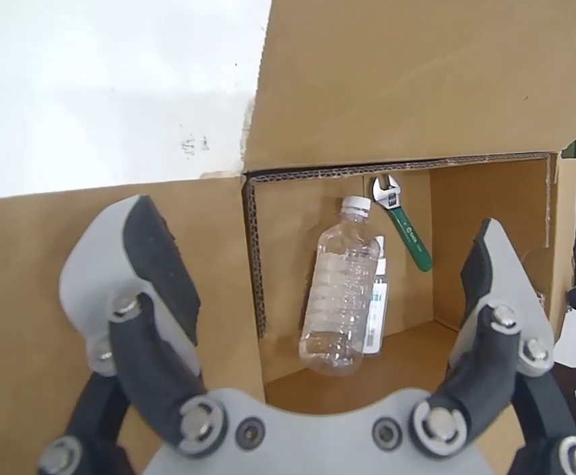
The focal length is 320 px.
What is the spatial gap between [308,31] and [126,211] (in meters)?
0.087

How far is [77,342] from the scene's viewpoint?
14.6cm

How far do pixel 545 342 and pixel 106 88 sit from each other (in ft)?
1.010

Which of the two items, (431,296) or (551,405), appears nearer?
(551,405)

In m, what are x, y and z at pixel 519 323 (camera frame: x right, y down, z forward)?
(0.058, 0.022, 0.076)

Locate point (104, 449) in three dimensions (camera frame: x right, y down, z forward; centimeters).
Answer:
(-4.2, 4.9, 7.9)

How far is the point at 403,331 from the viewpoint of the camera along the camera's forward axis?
0.419 meters

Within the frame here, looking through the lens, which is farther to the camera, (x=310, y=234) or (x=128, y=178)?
(x=310, y=234)

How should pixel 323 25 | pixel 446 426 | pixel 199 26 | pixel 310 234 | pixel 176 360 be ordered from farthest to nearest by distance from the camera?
pixel 310 234 > pixel 199 26 > pixel 323 25 > pixel 176 360 > pixel 446 426

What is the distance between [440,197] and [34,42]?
1.387 ft

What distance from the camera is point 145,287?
89 millimetres

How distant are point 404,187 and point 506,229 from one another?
12.3 cm

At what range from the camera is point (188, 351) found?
9.4 centimetres

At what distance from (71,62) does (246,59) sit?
13.5cm

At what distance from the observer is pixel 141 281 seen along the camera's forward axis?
3.49 inches

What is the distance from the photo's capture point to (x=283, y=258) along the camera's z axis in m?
0.338

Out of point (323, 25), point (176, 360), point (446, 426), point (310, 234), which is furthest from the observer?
point (310, 234)

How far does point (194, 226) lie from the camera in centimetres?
15.6

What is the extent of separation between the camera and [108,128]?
25.9 cm

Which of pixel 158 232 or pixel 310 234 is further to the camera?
pixel 310 234

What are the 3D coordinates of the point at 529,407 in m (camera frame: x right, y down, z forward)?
(0.058, 0.042, 0.074)

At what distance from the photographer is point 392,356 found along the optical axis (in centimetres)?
37.4

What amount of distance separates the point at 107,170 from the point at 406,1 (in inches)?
9.86
